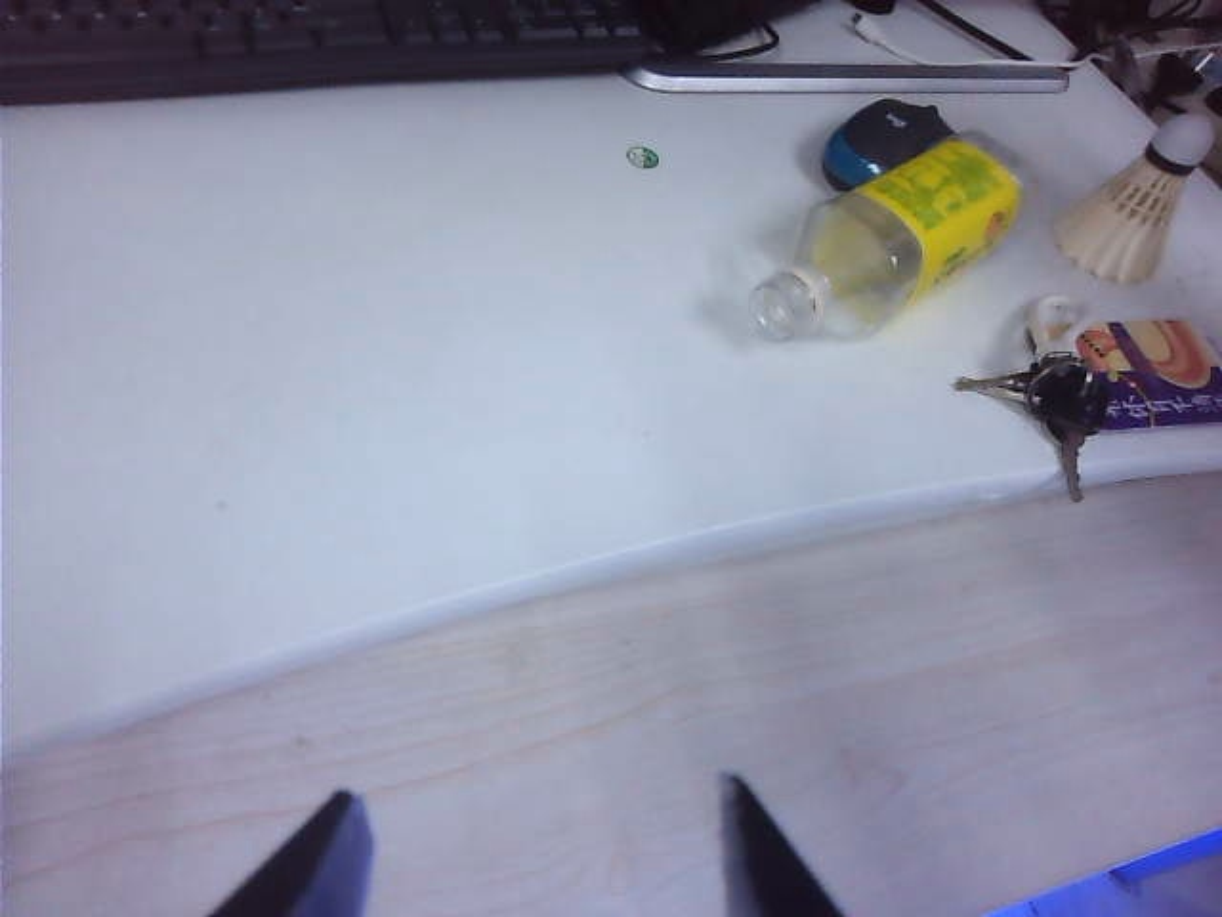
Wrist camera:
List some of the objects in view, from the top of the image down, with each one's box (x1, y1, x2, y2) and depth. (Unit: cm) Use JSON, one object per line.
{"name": "black keyboard", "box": [0, 0, 651, 103], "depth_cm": 41.8}
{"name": "white cable", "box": [852, 13, 1107, 71], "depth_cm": 60.9}
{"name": "black key", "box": [0, 15, 195, 67], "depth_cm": 43.0}
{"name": "black key", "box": [519, 19, 580, 44], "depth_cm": 49.5}
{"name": "silver metal monitor stand", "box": [624, 57, 1069, 94], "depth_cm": 52.5}
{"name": "black computer mouse", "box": [823, 99, 953, 191], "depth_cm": 47.6}
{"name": "white shuttlecock", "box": [1054, 115, 1214, 283], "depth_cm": 47.2}
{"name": "clear plastic bottle", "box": [750, 134, 1023, 340], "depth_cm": 39.6}
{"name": "small green sticker", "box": [626, 145, 661, 170], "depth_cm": 48.7}
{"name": "purple snack wrapper", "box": [1077, 319, 1222, 430], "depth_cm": 43.9}
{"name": "black key", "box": [1025, 357, 1107, 502], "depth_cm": 40.0}

